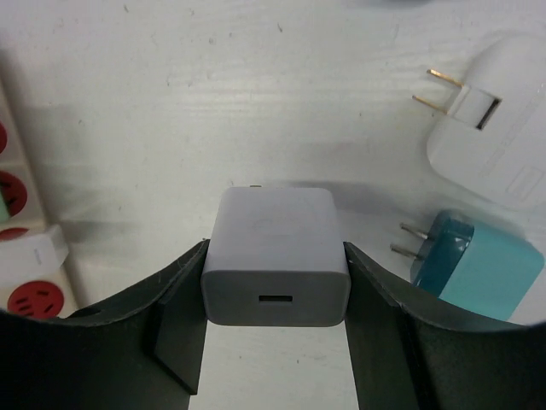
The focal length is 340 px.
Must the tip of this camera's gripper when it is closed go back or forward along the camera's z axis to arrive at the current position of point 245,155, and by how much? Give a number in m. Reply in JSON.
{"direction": "forward", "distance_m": 0.058}

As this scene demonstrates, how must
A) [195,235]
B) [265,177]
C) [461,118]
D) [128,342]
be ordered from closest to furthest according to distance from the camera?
1. [128,342]
2. [461,118]
3. [265,177]
4. [195,235]

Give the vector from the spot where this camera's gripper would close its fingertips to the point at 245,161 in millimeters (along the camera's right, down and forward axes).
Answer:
(-20, -48, 59)

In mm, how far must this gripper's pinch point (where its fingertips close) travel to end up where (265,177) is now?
68

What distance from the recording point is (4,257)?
0.232 metres

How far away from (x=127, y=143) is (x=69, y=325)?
21.5 centimetres

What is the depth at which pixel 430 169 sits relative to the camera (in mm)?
171

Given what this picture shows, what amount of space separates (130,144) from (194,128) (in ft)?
0.186

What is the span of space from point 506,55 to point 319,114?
87mm

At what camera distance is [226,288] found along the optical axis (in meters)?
0.119

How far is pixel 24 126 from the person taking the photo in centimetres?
27.2

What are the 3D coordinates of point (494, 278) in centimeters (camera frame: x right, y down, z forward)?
(9.6, 3.0, 14.9)

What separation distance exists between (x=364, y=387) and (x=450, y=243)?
0.082 metres

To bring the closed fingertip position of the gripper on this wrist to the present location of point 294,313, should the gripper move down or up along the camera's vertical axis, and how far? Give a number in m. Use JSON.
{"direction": "down", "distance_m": 0.020}

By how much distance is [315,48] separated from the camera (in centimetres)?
17.6

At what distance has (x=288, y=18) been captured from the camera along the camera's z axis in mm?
177

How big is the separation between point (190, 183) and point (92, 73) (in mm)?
105

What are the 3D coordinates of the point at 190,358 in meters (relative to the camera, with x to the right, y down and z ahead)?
(-0.029, 0.048, 0.109)

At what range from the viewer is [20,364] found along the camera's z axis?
4.3cm

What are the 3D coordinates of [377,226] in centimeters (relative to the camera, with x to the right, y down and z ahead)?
(5.5, 0.9, 18.9)

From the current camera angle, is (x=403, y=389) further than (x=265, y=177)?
No

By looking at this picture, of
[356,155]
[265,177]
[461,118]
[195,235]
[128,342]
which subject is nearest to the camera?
[128,342]

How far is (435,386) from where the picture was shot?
0.061 m

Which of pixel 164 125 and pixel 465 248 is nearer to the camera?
pixel 465 248

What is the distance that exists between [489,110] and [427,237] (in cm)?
6.8

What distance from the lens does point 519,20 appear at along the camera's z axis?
14.3 cm
